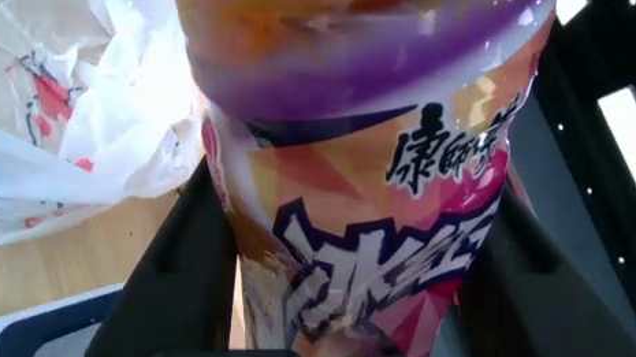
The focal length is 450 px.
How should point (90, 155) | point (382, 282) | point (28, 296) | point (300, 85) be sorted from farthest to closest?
point (90, 155)
point (28, 296)
point (382, 282)
point (300, 85)

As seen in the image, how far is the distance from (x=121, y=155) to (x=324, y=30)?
0.308 metres

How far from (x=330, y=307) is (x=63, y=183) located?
218 mm

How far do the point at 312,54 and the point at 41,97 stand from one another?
33.7cm

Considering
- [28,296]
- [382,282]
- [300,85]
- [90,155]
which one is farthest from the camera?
[90,155]

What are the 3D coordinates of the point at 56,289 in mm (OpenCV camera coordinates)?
(-161, 68, 272)

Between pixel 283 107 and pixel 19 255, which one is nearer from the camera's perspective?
pixel 283 107

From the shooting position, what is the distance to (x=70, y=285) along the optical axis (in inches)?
11.25

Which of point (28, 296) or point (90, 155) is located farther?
point (90, 155)

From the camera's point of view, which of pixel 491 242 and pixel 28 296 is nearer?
pixel 491 242

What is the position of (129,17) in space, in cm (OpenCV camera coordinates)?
(-17.1, -14.6, 39.1)

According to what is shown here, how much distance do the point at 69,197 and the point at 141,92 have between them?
0.155 meters

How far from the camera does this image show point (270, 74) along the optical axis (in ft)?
0.209

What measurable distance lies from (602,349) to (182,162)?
0.337 metres

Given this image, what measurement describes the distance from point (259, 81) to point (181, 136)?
13.12 inches

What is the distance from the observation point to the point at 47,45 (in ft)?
1.149

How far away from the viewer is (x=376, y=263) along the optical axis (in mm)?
81

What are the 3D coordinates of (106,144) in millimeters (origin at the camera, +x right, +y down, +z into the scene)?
(-164, -26, 338)

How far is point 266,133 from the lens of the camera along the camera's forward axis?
70mm

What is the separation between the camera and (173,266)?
83mm

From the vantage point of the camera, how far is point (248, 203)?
8.1 centimetres

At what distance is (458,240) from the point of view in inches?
3.30

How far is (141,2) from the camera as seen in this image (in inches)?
15.29
